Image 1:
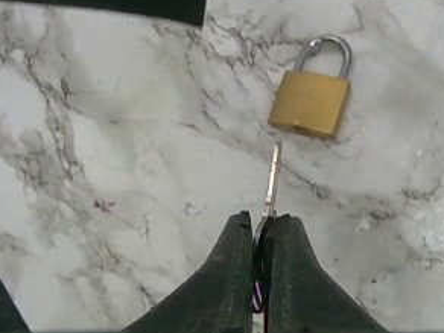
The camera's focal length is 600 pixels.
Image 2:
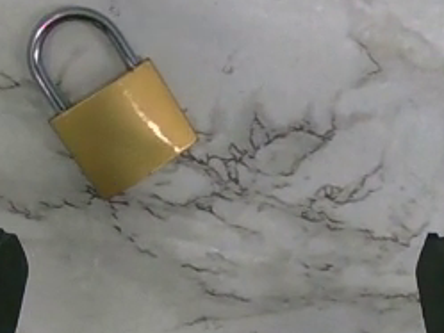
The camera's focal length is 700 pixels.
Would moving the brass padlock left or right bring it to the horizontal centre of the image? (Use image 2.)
Right.
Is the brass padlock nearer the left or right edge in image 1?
Right.
